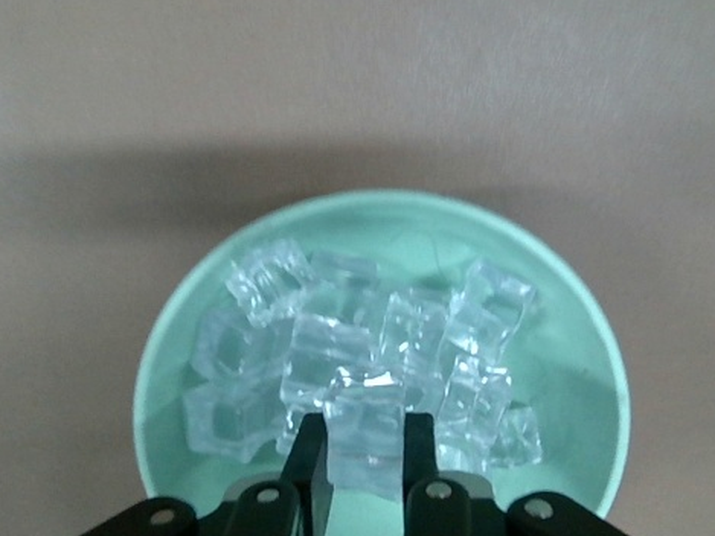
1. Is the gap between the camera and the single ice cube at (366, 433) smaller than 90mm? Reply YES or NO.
NO
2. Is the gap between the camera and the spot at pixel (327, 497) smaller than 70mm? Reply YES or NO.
NO
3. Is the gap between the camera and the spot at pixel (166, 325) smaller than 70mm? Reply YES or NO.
NO
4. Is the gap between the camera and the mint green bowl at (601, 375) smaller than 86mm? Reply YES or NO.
NO
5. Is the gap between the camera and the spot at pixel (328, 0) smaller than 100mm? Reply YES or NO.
NO
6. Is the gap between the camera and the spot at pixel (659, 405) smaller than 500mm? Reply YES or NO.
YES
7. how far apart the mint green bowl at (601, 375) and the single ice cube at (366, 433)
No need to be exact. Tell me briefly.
approx 73mm
